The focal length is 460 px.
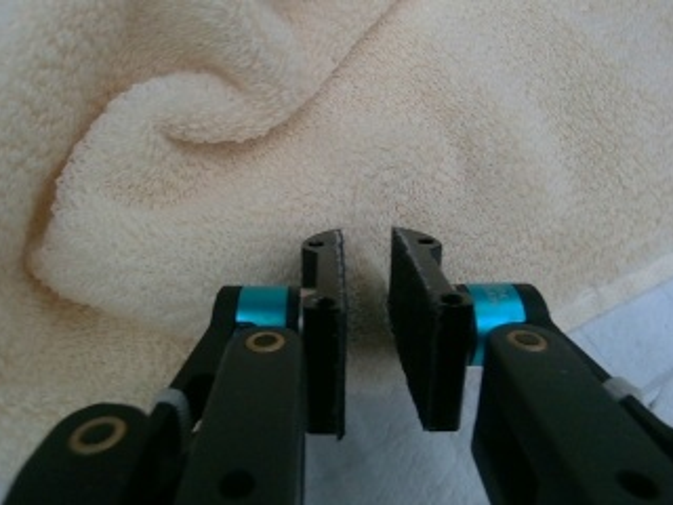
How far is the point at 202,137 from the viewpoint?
0.413ft

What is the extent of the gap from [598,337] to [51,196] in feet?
0.467

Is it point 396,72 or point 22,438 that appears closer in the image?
point 22,438

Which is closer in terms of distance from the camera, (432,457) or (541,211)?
(432,457)

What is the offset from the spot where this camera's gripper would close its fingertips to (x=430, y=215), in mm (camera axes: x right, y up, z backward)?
(20, 16, -6)

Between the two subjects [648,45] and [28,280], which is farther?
[648,45]

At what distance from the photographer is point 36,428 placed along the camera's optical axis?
0.089m

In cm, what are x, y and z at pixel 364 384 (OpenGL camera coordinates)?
(0.6, -2.7, -9.3)

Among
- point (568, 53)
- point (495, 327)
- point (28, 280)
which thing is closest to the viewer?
point (495, 327)

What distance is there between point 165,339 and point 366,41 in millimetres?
109

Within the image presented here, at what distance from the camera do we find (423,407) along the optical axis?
0.078 m

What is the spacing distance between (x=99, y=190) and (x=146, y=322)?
44mm

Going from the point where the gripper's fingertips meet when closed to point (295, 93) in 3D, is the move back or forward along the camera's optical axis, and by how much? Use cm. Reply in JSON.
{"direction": "forward", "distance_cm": 2.1}

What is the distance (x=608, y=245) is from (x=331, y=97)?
87 mm

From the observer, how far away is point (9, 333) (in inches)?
3.72

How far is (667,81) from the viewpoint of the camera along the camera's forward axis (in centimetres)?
14.1

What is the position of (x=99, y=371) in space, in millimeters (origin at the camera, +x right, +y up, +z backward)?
(-51, -26, -96)

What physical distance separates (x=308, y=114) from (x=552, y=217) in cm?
7.4

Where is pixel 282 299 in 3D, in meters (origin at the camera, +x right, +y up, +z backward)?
(-0.010, -0.008, -0.081)

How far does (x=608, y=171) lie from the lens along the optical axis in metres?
0.128

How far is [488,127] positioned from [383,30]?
1.87 inches

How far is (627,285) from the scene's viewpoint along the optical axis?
0.116m

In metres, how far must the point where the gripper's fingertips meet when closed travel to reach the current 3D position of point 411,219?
0.021

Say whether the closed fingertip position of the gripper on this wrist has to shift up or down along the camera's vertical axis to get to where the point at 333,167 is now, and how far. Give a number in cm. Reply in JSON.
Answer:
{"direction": "up", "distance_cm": 2.9}

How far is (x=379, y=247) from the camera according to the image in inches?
4.30

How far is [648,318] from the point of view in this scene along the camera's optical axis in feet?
0.368

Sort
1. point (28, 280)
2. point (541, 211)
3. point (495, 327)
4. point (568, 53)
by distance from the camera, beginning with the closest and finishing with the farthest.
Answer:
point (495, 327)
point (28, 280)
point (541, 211)
point (568, 53)
